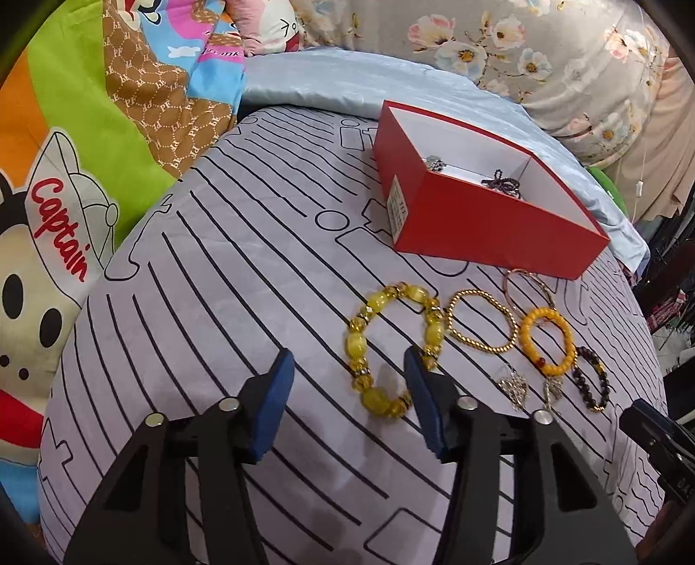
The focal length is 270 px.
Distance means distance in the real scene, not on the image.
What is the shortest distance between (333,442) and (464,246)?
155 millimetres

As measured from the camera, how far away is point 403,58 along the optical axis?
812 mm

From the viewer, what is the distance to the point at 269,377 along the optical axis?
0.293 ft

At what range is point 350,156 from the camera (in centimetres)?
26.9

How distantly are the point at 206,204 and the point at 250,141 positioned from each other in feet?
0.40

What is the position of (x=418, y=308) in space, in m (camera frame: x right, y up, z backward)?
(0.044, -0.016, -0.163)

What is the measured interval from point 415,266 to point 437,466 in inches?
5.09

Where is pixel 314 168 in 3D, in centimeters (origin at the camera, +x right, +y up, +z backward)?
(-3.1, 10.7, -23.6)

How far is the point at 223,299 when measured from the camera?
0.456 feet

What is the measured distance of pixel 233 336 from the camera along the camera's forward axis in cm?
12.8

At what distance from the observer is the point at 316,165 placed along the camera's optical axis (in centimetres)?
24.1

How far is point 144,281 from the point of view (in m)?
0.13

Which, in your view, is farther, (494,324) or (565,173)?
(565,173)

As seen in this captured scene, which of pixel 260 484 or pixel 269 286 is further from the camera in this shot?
pixel 269 286

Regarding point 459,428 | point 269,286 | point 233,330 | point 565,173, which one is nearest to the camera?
point 459,428

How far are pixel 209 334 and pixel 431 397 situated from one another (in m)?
0.11

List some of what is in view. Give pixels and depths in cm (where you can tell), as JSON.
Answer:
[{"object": "red box", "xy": [487, 226], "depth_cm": 16.4}, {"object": "cartoon monkey quilt", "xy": [65, 196]}, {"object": "gold bead bracelet", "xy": [480, 320]}, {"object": "orange bead bracelet", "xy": [548, 341]}, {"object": "blue blanket", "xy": [348, 87], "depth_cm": 36.0}, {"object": "yellow chunky bracelet", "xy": [393, 348]}]

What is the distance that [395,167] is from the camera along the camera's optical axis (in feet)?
0.64
